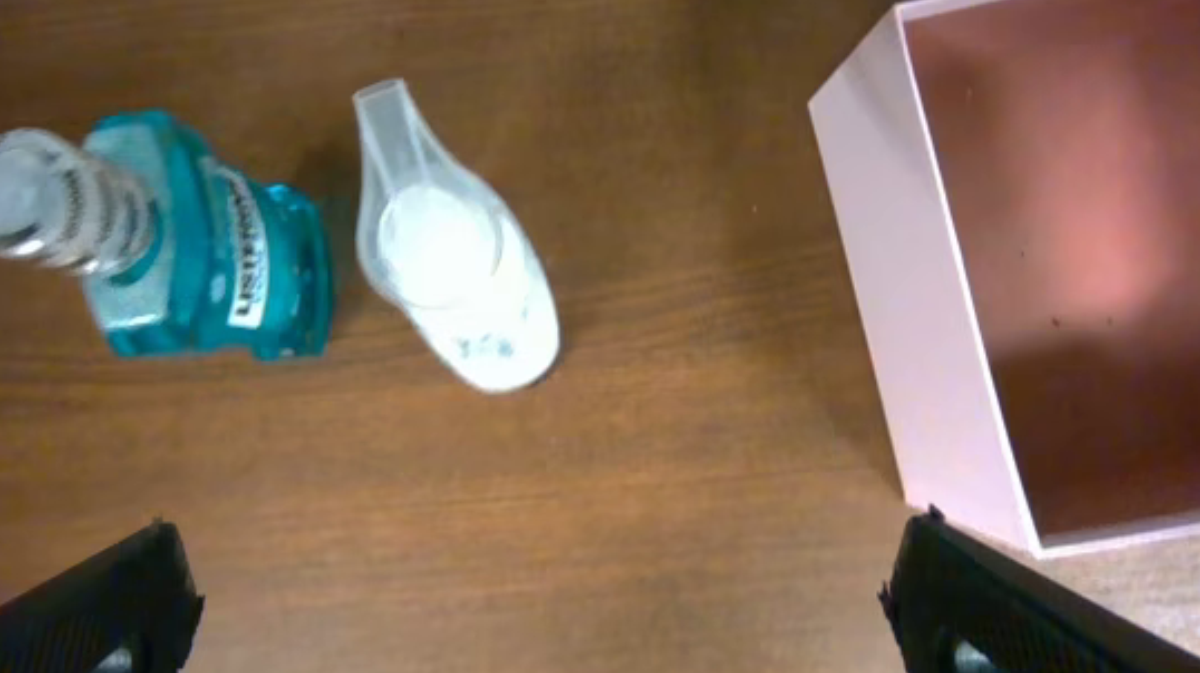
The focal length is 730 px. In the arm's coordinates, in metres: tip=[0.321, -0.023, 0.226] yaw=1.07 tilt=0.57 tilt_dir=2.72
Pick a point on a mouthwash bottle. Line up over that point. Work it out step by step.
Mouthwash bottle: pixel (192, 246)
Spot straight below the gripper: (576, 439)
Offset right in the picture ≈ -0.114 m
Offset up in the picture ≈ 0.065 m
Picture right, in the arm's axes = (cos(yaw), sin(yaw)) = (cos(1.07), sin(1.07)) = (0.480, 0.877)
Picture up, in the arm's axes = (-sin(yaw), cos(yaw)) = (-0.877, 0.480)
Move = offset right * picture right + offset up * picture up = -0.114 * (0.480, 0.877) + 0.065 * (-0.877, 0.480) = (-0.112, -0.069) m
Goal = tip + move = (0.321, -0.023) + (-0.112, -0.069) = (0.209, -0.092) m
Length of the move = sqrt((-0.112)^2 + (-0.069)^2) = 0.132 m
Lined up before moving (within 0.02 m)? 0.132 >= 0.02, so no
